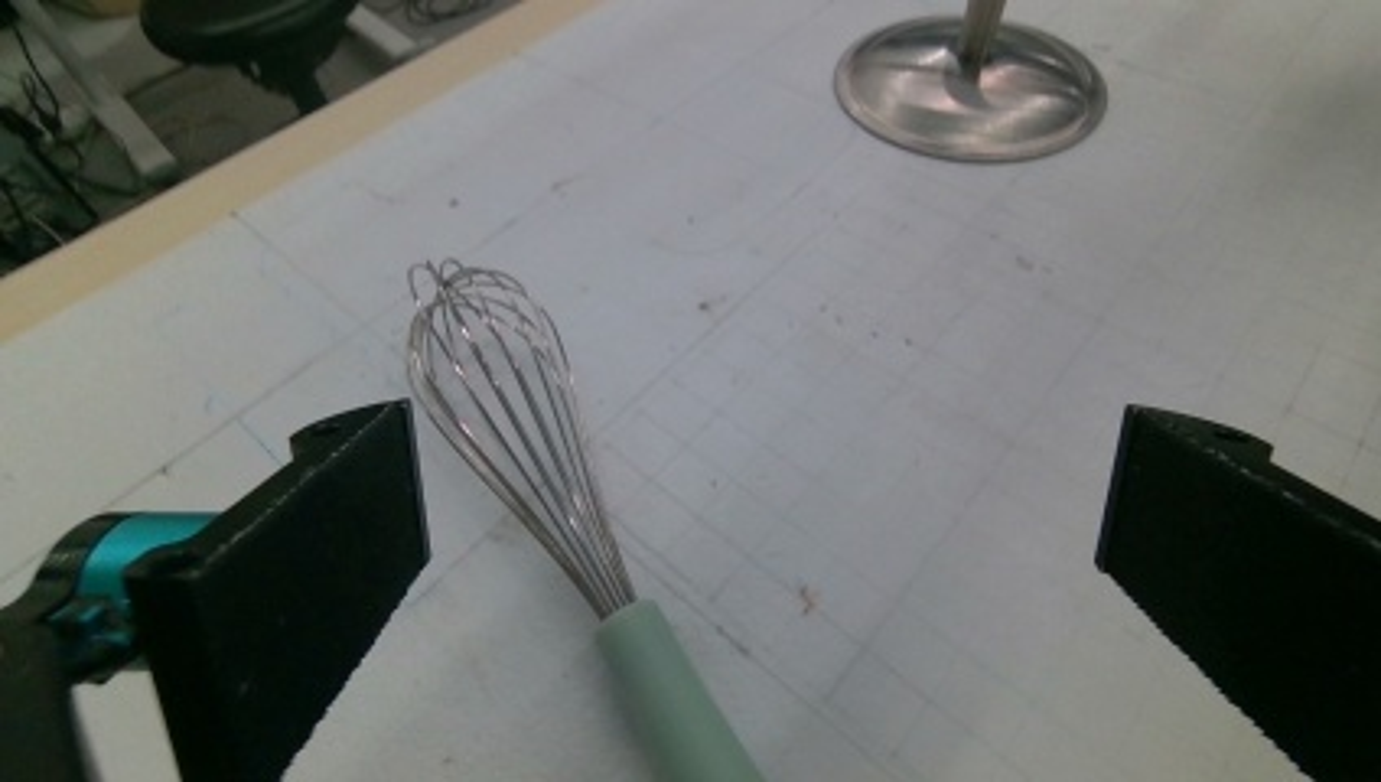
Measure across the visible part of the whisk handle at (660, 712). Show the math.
True size ≈ 2.1 cm
Opposite edges: (637, 727), (701, 688)
Apparent size = √((701 - 637)² + (727 - 688)²) = 75 px
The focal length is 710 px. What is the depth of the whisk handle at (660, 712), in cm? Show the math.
Depth = focal length × true size / apparent size = 710 × 2.1 / 75 = 19.9 cm
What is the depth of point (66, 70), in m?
1.67
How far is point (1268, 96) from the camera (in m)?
0.39
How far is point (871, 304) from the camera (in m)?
0.31
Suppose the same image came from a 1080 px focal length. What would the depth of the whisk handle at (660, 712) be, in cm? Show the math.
Depth = focal length × true size / apparent size = 1080 × 2.1 / 75 = 30.2 cm
